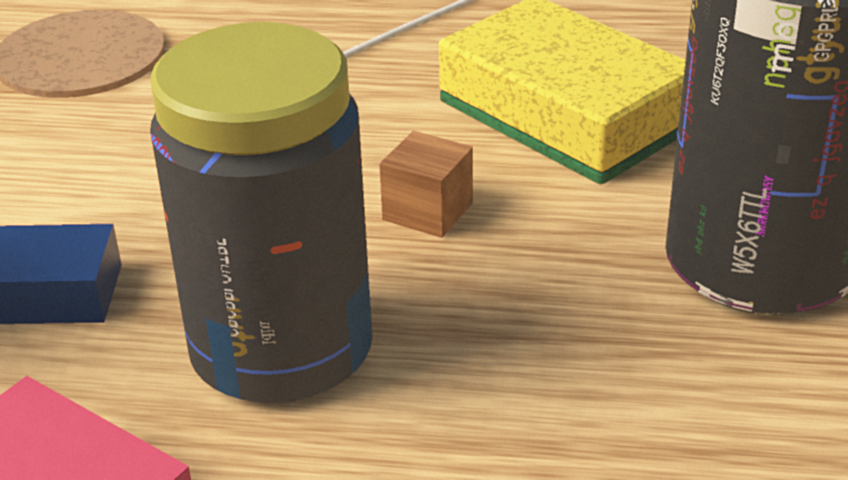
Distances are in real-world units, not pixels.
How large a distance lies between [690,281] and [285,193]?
17.8 centimetres

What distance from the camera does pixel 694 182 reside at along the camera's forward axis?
0.488 metres

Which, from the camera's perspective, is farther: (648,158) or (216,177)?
(648,158)

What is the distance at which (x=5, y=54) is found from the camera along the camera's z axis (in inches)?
26.72

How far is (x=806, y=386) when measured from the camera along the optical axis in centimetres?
47.5

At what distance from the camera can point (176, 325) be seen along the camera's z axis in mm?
510

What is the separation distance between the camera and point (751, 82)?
447 mm

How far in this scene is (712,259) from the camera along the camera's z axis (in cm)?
49.7

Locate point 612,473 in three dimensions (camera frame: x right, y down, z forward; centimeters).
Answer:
(6.3, 7.8, 44.4)

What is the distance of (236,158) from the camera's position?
1.344 feet

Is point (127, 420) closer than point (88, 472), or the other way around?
point (88, 472)

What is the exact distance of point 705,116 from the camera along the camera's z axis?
0.470 m

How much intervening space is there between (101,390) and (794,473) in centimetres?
24.5

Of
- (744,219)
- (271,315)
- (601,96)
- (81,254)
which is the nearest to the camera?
(271,315)

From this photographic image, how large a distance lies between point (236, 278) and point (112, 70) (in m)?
0.266

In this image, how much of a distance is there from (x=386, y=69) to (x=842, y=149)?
270 millimetres

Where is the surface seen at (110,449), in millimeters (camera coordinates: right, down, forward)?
(-98, 65, 414)
